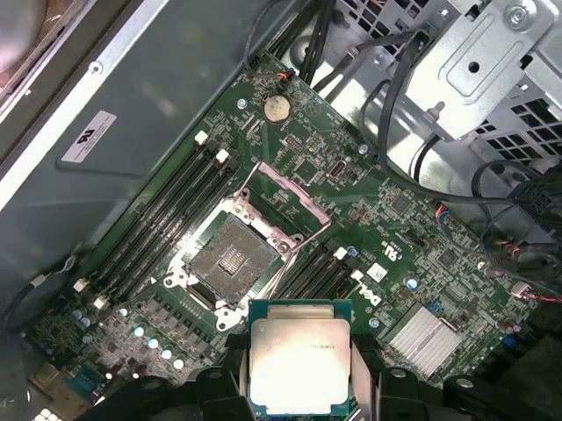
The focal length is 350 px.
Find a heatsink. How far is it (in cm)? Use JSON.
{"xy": [425, 338], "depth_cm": 27.7}
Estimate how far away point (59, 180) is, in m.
0.170
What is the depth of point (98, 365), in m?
0.288
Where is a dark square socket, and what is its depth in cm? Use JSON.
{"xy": [228, 258], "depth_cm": 27.9}
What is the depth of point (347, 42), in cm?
28.5
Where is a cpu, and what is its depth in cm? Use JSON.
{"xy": [299, 359], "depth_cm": 14.4}
